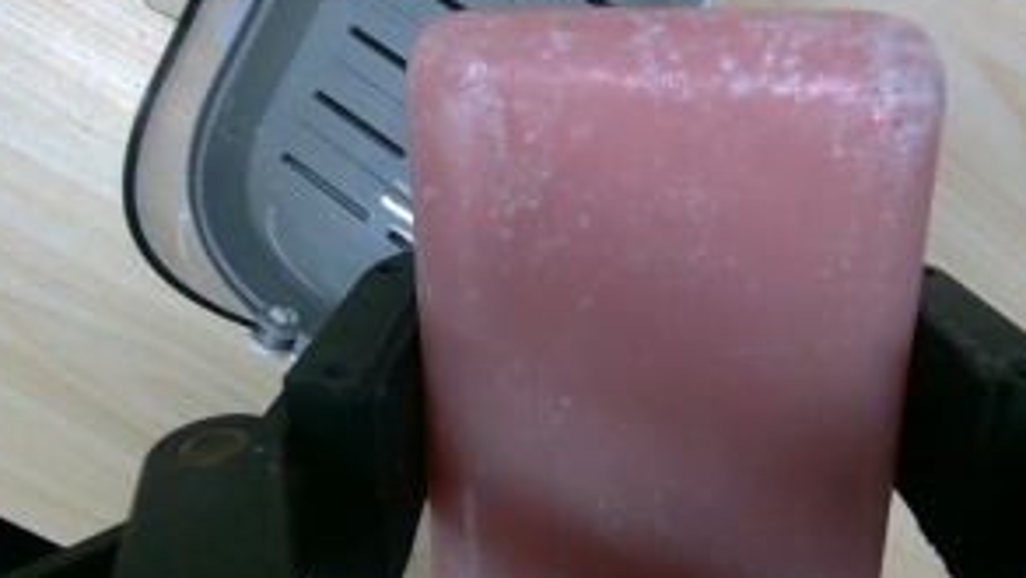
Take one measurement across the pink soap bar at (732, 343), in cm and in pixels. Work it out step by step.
Real size ≈ 4.9 cm
Opposite edges: (425, 343), (908, 343)
Size in pixels = 908 - 425 = 483 px
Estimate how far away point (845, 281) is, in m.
0.072
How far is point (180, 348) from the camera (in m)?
0.217
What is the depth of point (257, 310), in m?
0.164
